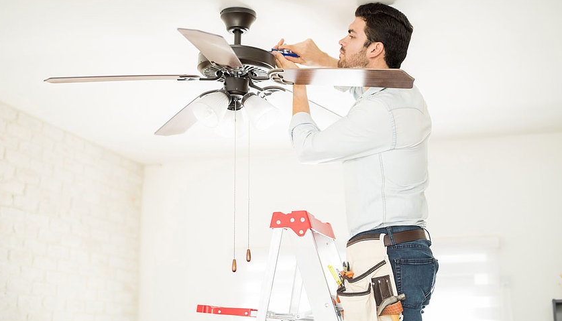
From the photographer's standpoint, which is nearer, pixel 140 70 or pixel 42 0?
pixel 42 0

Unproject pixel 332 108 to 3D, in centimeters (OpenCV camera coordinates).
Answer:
(34, -34, 351)

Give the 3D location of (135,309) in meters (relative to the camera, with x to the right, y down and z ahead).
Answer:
(-1.24, 1.27, 4.52)

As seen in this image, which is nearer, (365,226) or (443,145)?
(365,226)

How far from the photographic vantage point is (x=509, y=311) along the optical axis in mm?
3694

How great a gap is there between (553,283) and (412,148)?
2.77m

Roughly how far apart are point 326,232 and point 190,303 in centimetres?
264

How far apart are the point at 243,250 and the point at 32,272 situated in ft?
5.18

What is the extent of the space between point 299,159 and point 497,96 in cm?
213

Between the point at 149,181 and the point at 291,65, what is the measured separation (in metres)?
3.14

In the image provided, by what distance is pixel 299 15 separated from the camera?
2435mm

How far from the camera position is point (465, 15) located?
2.42 m

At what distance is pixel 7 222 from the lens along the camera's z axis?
11.1ft

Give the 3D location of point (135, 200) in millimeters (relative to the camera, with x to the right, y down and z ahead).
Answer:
(-1292, 356, 4711)

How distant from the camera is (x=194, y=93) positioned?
3.28m

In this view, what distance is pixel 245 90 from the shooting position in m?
2.20

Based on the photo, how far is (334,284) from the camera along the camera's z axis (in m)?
2.02

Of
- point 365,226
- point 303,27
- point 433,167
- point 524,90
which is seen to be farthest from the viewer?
point 433,167

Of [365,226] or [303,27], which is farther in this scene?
[303,27]

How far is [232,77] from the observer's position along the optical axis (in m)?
2.19

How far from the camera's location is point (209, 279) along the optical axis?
438 cm

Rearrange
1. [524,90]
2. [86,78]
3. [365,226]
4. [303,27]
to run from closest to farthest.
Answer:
[365,226], [86,78], [303,27], [524,90]

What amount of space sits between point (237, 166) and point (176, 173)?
0.58 metres
